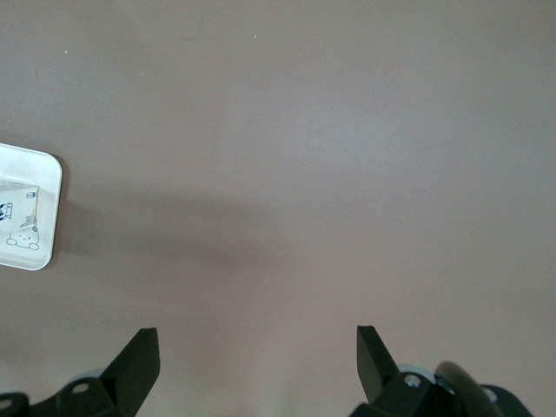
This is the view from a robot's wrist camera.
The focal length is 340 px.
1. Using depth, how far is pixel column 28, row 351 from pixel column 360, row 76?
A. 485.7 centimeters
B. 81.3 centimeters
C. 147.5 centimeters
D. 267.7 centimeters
B.
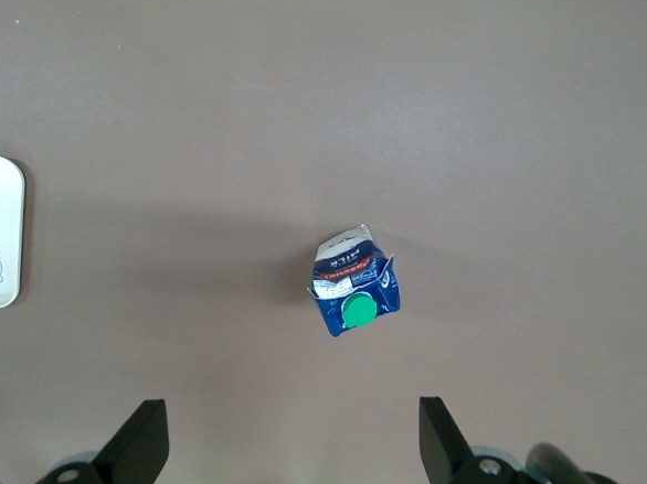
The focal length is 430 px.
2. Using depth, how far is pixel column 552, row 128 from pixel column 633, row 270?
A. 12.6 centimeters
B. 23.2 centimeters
B.
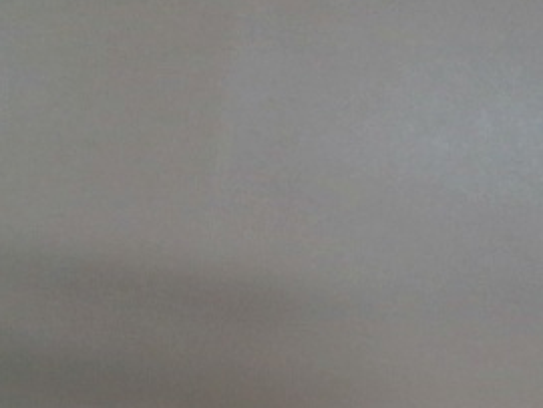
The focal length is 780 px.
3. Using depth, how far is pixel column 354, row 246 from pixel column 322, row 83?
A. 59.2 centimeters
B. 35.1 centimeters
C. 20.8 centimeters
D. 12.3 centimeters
D.
